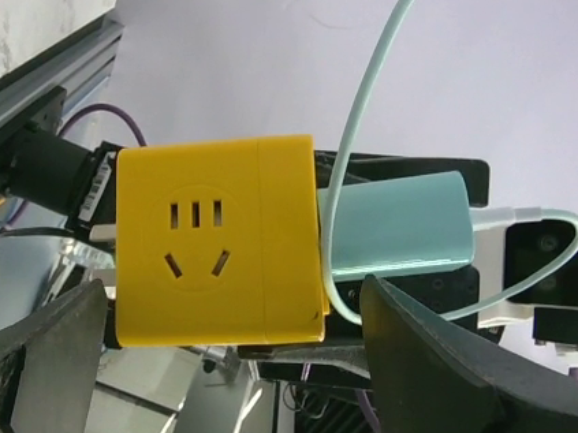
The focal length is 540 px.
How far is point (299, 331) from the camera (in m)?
0.144
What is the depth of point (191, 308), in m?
0.146
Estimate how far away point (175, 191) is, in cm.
15.3
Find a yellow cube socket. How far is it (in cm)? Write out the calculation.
Location: (217, 221)
Edges: (116, 248), (317, 238)
Size in pixels = √((317 - 116)² + (248 - 238)²) = 201 px
Real size ≈ 5.6 cm
Distance = focal length × real size / size in pixels = 540 × 5.6 / 201 = 15.0 cm
